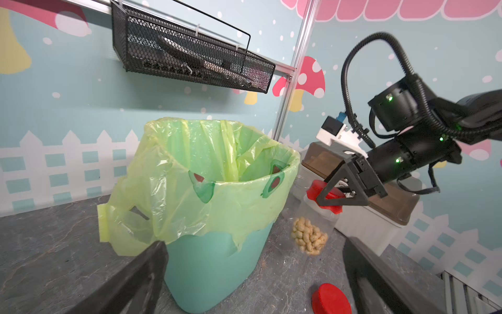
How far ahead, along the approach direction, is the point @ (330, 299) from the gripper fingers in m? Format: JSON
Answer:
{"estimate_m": 0.120}
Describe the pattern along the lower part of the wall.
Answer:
It shows a white picket fence against a blue-green background.
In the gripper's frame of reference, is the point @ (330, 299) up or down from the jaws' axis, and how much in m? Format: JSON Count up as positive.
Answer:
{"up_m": -0.304}
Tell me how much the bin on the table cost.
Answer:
Can't tell from the photo.
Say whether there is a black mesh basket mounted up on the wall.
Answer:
Yes, there is.
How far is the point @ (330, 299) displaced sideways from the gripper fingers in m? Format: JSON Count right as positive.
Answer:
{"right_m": 0.149}
